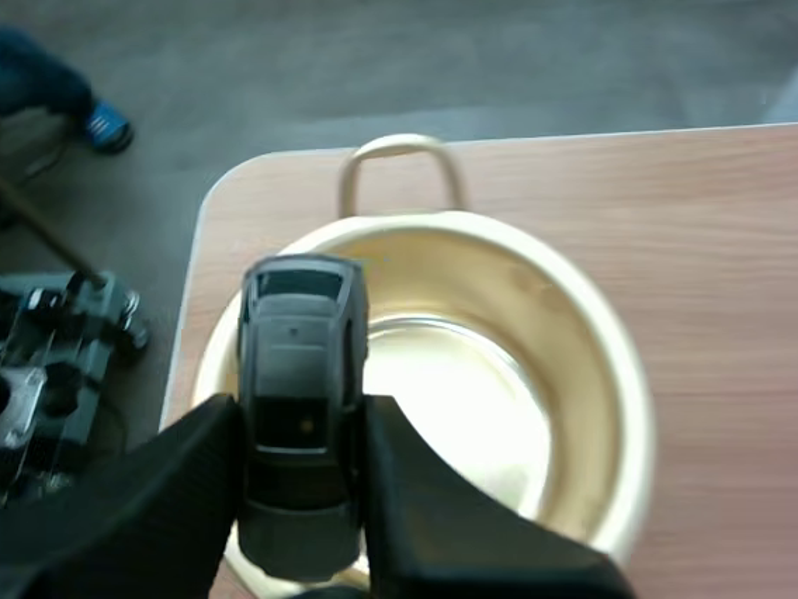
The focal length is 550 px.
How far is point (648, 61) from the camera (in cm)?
145.9
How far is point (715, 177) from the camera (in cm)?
32.2
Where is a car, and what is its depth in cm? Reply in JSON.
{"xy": [299, 346], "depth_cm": 10.9}
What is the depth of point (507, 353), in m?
0.262
